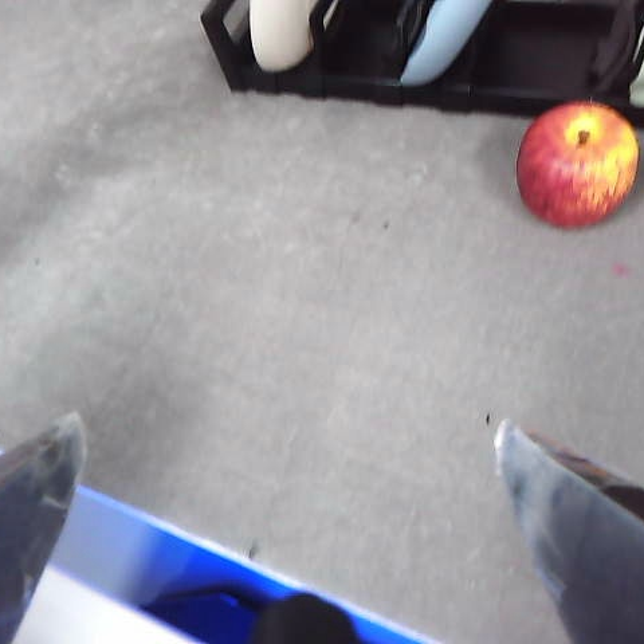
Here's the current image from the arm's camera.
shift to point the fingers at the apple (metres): right 0.169, then up 0.032
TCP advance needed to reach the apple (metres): 0.256
